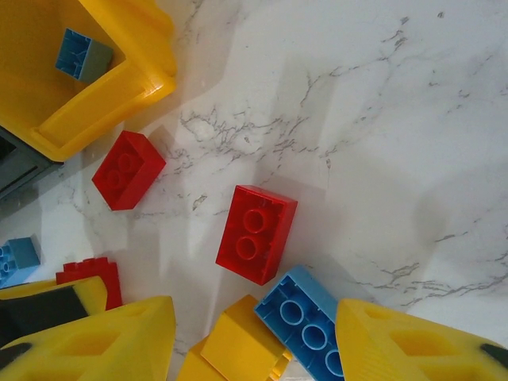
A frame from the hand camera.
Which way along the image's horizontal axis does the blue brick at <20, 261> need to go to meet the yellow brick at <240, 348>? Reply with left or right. right
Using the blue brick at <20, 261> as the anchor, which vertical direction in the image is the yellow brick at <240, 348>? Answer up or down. down
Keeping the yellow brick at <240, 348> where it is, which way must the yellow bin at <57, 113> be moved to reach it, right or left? right
